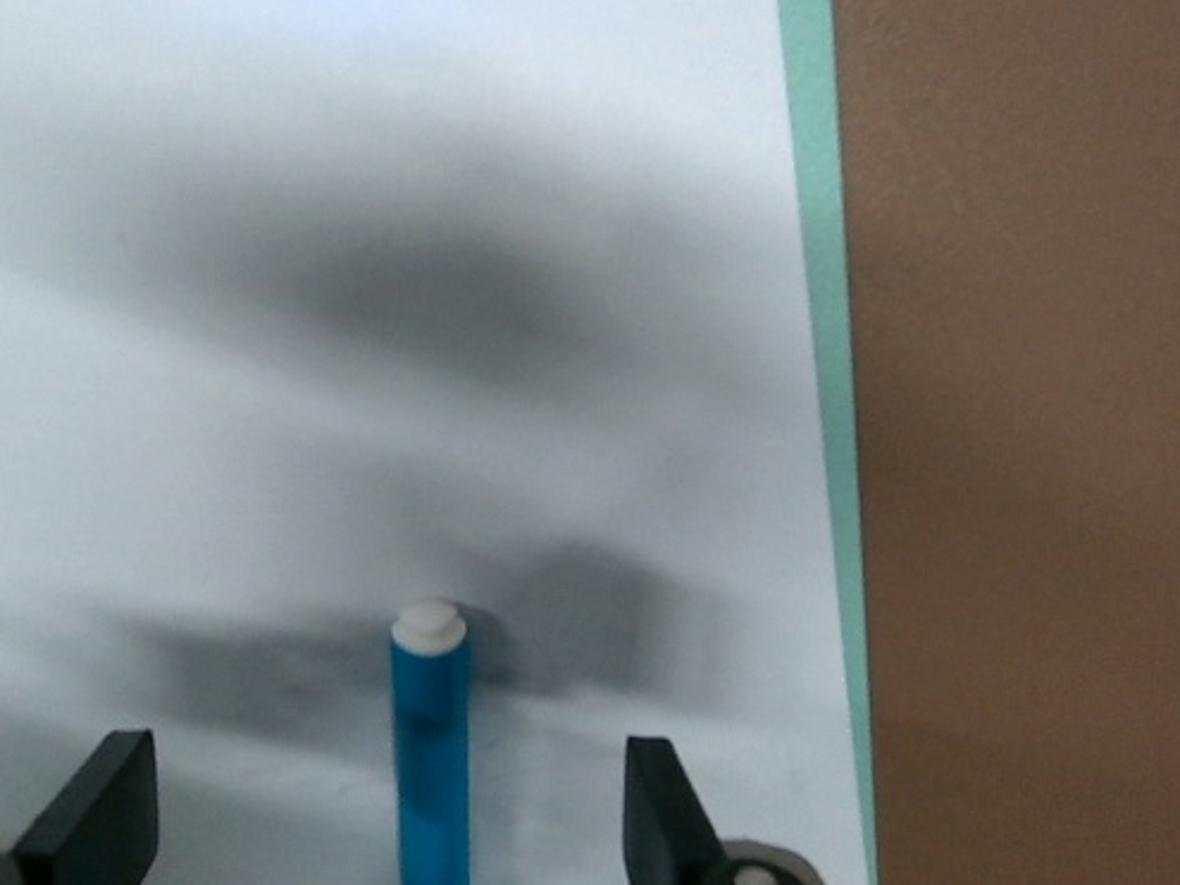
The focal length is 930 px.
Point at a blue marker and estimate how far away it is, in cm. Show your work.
Position in the image: (432, 793)
Edge pixels: (396, 802), (468, 802)
Span in the image = 468 − 396 = 72 px
Actual span ≈ 1.5 cm
Depth = focal length × actual span ÷ span in the image = 930 × 1.5 ÷ 72 = 19.4 cm
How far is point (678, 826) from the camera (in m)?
0.122
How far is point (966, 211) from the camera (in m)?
0.169
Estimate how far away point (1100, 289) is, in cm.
17.3
